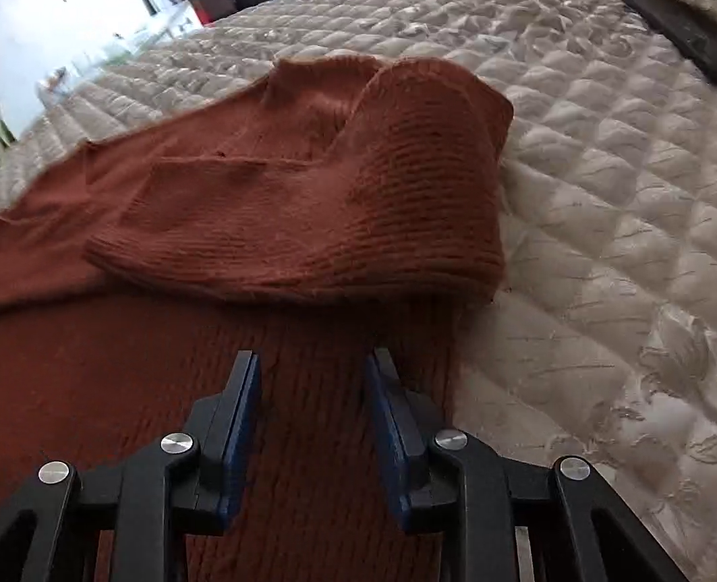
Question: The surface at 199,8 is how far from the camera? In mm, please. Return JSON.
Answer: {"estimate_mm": 2599}

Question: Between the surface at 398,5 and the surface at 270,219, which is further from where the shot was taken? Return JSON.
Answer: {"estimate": "surface at 398,5"}

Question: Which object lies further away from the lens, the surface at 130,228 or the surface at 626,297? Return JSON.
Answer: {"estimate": "surface at 130,228"}

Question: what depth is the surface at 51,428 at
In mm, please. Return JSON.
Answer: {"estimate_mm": 133}

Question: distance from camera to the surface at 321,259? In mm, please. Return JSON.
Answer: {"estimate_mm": 127}

